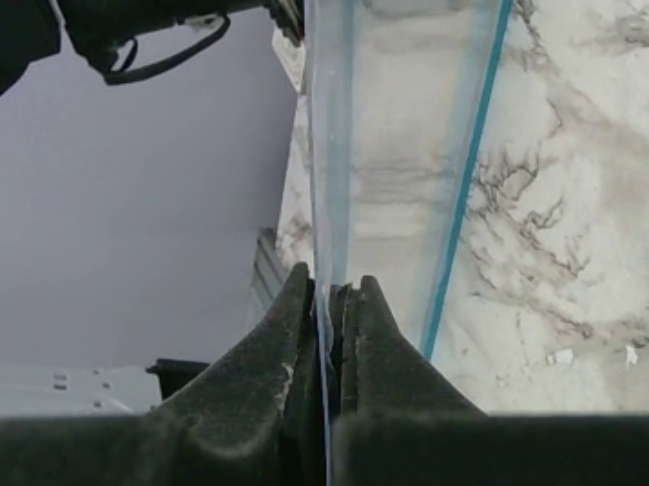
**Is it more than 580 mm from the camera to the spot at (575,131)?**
no

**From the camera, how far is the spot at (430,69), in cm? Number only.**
37.5

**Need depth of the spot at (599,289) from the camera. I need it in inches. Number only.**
11.7

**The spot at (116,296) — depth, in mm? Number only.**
798

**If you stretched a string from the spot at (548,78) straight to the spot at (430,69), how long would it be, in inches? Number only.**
2.7

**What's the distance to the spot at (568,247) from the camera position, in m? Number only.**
0.315

